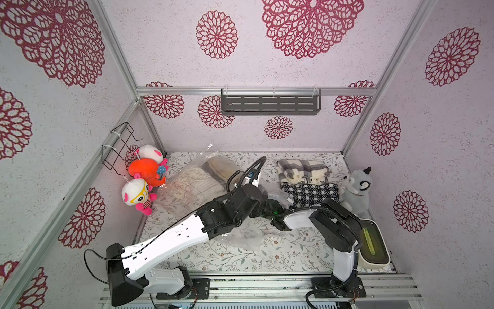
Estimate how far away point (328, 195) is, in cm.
96.0
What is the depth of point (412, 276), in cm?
78.4
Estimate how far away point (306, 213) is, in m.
0.61
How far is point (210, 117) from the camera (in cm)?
108.0
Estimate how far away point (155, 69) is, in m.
0.88
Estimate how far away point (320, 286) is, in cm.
75.4
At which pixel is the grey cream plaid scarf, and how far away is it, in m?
(309, 172), 1.061 m
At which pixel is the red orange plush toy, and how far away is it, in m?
(147, 168), 0.901 m
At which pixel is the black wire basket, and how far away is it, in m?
(120, 141), 0.806 m
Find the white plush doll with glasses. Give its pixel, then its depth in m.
(135, 192), 0.801 m
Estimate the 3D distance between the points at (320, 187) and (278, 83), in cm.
56.8
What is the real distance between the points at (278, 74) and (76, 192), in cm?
91.4
